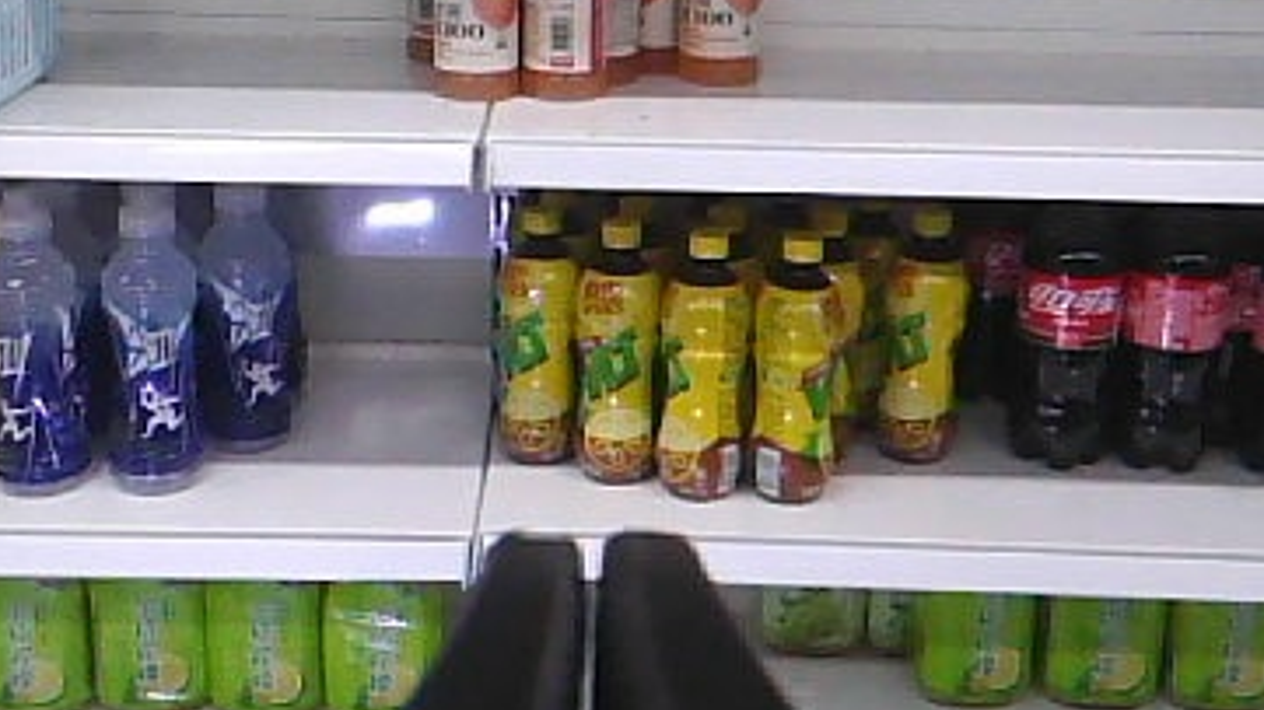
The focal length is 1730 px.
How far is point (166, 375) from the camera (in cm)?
128.3
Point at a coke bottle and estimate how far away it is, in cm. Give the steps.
Location: (1073, 257)
Opposite edges: (1020, 330), (1114, 340)
Apparent span = sqrt((1114 - 1020)**2 + (340 - 330)**2) = 95 px
Real span ~ 7.0 cm
Distance from the camera = focal length * real span / apparent span = 1730 * 7.0 / 95 = 127.5 cm
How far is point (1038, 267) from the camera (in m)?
1.334
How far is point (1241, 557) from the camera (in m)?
1.244
